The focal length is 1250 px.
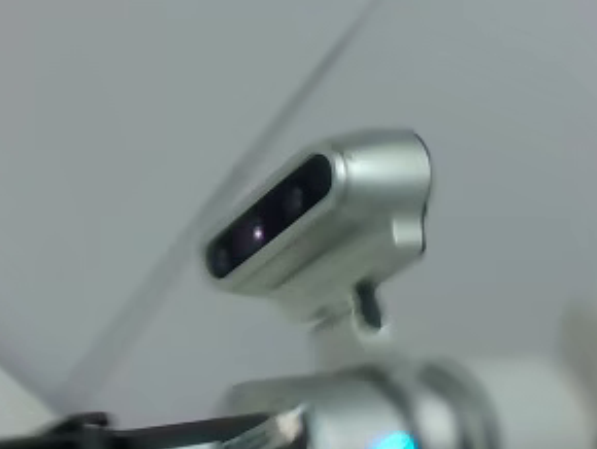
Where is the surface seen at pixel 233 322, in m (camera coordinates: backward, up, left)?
(-0.733, -0.057, 0.038)

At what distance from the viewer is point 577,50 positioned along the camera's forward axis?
0.725 meters

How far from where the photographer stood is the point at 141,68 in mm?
726

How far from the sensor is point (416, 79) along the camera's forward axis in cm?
72.5

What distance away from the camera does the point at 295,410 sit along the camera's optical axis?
39.2cm

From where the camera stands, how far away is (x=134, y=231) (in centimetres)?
73.2

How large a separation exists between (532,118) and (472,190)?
5.1 centimetres

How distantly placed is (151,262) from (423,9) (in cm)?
21.1

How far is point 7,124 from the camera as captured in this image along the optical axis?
73.3cm

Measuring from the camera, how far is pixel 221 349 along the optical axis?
2.409 ft

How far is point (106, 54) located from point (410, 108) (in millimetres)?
178

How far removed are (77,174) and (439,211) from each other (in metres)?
0.211

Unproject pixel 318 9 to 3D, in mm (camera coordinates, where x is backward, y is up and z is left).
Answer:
(-721, 122, -11)

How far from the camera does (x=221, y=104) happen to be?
725 millimetres

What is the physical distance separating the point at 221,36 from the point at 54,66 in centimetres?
10.0

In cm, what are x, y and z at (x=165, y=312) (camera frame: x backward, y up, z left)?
(-73.3, -5.2, 7.8)

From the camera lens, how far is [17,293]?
2.427 feet

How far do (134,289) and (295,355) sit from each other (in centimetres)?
10.2
